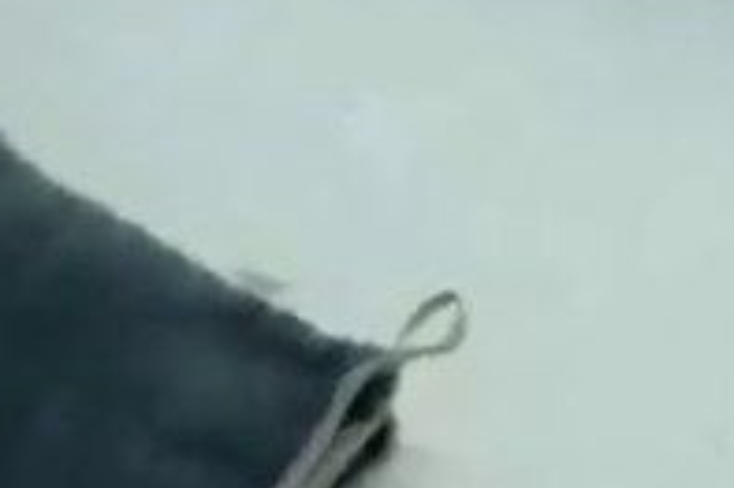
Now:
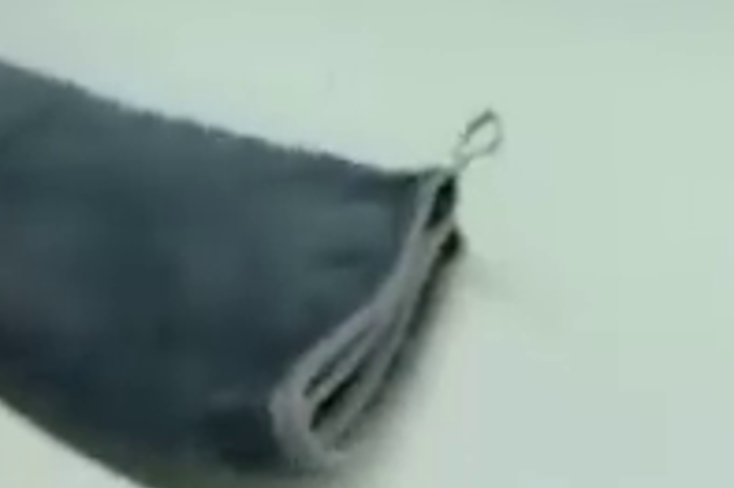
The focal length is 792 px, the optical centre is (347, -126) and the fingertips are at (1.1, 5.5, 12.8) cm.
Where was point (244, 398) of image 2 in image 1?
out of view
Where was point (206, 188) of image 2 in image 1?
[97, 310]
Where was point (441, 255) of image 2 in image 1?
[360, 456]
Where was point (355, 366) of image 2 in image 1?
out of view
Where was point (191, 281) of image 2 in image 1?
[33, 441]
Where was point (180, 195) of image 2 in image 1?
[64, 315]
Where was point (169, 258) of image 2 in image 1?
[15, 410]
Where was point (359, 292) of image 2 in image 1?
out of view
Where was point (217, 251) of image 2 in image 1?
[76, 405]
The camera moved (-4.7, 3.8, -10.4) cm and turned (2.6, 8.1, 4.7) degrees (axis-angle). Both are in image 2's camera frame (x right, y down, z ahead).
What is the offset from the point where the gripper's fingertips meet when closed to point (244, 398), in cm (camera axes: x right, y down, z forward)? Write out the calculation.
Match in image 1: out of view, so can't triangulate
Estimated depth ~ 19.3 cm
Right of the camera ~ -3.0 cm
Down from the camera ~ 15.3 cm
Offset = (right, down, depth) - fingertips = (-3.0, 15.3, 19.3) - (1.1, 5.5, 12.8) = (-4.1, 9.8, 6.5) cm
Between the fingers? no
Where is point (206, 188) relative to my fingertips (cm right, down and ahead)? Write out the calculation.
Match in image 1: (97, 310)
Lens distortion: too large to triangulate
Estimated depth ~ 32.6 cm
Right of the camera ~ -6.2 cm
Down from the camera ~ 13.8 cm
Offset = (right, down, depth) - fingertips = (-6.2, 13.8, 32.6) - (1.1, 5.5, 12.8) = (-7.3, 8.3, 19.8) cm
Between the fingers? no
